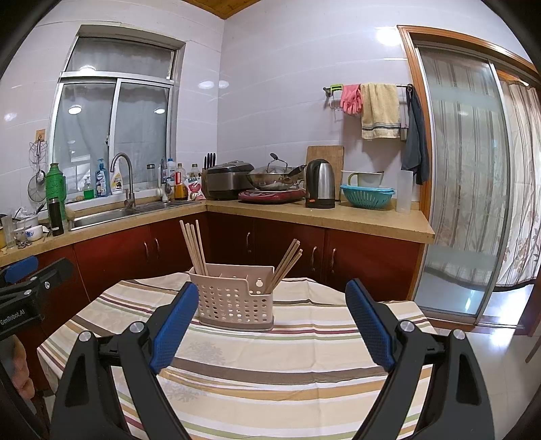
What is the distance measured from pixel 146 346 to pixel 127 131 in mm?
1840

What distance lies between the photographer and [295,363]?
0.350 metres

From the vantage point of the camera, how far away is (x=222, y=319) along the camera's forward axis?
0.445 m

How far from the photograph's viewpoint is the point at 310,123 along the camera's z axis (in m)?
1.284

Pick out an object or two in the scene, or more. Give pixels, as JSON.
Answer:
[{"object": "curtained sliding door", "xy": [473, 190]}]

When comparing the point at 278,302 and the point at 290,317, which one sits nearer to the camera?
the point at 290,317

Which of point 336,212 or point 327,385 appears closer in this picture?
point 327,385

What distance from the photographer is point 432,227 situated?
116.2 cm

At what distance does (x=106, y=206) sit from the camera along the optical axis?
42.78 inches

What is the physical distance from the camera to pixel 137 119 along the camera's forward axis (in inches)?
51.45

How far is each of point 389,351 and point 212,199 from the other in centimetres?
140.0

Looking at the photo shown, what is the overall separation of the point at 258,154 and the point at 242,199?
23.92 inches

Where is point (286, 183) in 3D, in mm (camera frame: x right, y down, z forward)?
(86, -251, 1152)

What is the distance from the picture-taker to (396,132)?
91.7 centimetres

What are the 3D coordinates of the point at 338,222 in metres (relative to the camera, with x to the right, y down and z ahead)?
(0.246, -0.021, 0.738)

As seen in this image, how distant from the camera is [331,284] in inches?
32.10

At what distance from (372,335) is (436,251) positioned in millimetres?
1603

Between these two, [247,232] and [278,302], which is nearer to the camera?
[278,302]
